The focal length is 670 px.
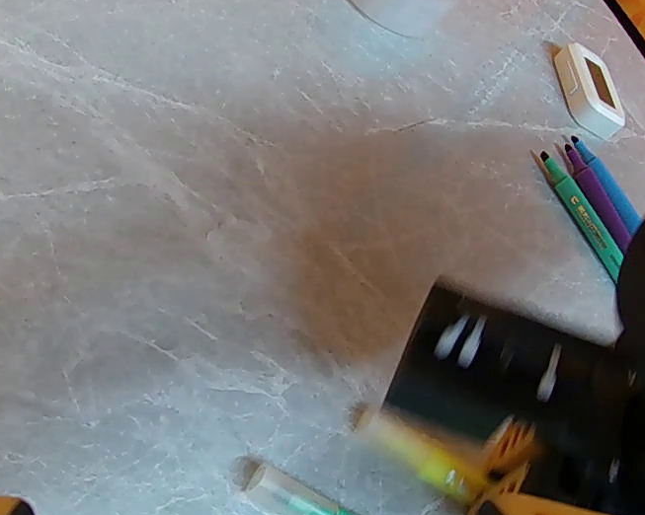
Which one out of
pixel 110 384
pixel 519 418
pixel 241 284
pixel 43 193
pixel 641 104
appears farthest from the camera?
pixel 641 104

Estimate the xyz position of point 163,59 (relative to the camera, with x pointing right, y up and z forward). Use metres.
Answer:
(-0.085, 0.107, 0.342)

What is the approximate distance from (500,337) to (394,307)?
121mm

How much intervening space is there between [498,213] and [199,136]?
19.8 centimetres

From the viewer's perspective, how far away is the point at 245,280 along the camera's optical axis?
0.993 feet

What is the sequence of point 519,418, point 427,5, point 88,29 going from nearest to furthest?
1. point 519,418
2. point 88,29
3. point 427,5

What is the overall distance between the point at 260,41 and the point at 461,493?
0.912 feet

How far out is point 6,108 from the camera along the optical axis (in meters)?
0.28

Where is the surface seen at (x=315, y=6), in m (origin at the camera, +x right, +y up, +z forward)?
(-0.002, 0.169, 0.429)

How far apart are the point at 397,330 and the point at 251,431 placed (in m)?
0.10

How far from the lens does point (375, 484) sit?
286mm

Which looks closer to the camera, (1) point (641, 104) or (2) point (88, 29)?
(2) point (88, 29)

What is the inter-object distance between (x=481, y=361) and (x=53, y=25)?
269 millimetres

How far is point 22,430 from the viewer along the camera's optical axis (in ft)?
0.73

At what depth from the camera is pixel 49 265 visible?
0.26m

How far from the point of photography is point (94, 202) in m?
0.28

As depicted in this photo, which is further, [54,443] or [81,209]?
[81,209]

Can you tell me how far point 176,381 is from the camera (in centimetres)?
26.4

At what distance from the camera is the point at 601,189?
0.47m

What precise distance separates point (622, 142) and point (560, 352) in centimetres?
41.9

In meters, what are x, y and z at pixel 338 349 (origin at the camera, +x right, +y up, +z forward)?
(0.008, -0.043, 0.309)

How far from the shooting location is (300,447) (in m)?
0.28

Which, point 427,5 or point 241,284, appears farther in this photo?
point 427,5
